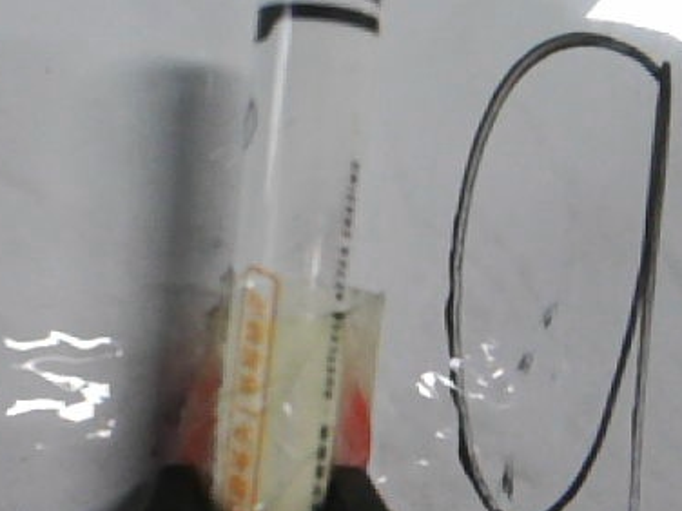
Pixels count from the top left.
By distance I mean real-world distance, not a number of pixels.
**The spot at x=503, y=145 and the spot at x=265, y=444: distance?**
7.7 centimetres.

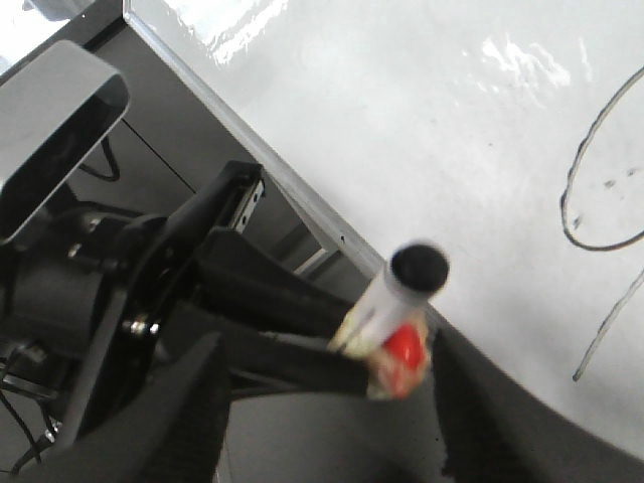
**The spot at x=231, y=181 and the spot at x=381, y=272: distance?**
10.3 centimetres.

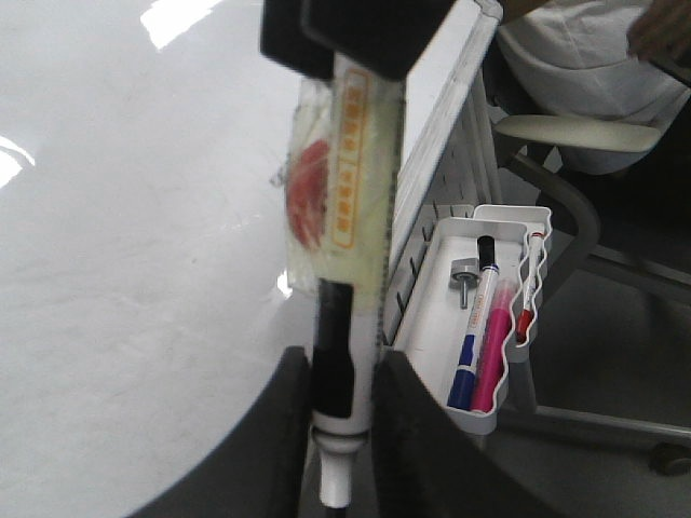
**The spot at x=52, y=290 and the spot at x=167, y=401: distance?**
6.0 centimetres.

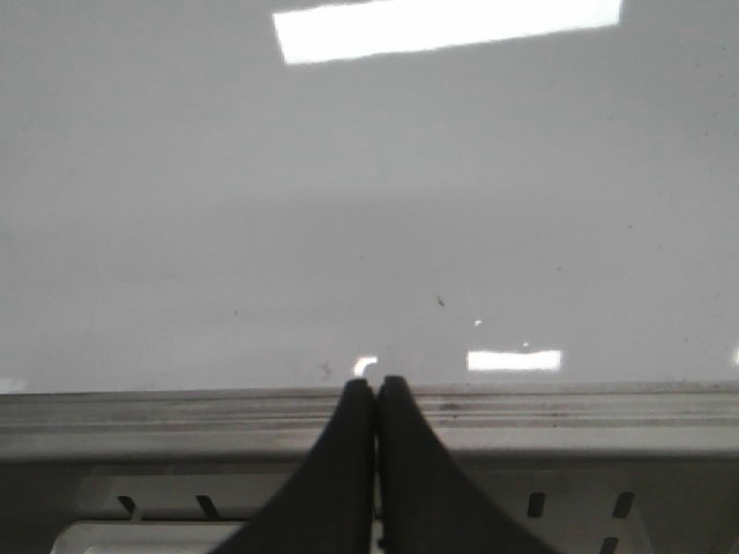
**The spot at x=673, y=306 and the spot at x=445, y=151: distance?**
8.3 centimetres.

